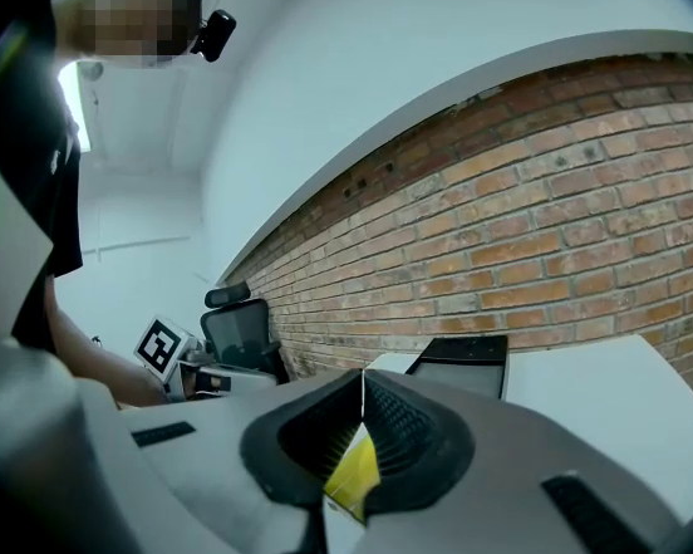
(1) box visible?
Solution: yes
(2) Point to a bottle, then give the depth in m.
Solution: I can't find the bottle in this picture.
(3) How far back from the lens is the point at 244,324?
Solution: 1.262 m
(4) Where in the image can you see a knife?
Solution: This photo doesn't show any knife.
